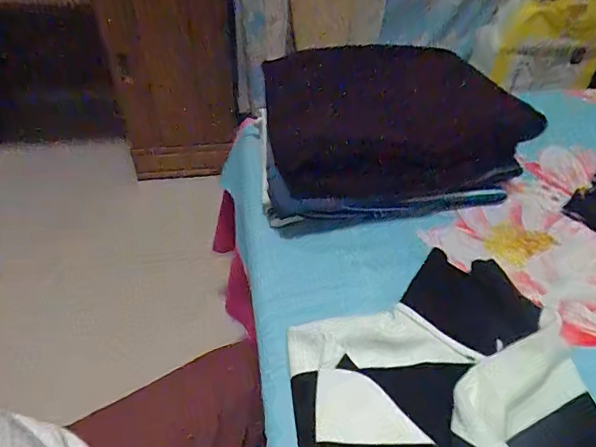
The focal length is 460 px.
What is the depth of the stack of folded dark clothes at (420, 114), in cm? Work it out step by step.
Endpoints: (267, 123), (546, 123)
Actual size ≈ 34.2 cm
Apparent size = 546 − 267 = 279 px
Depth = focal length × actual size ÷ apparent size = 460 × 34.2 ÷ 279 = 56.4 cm
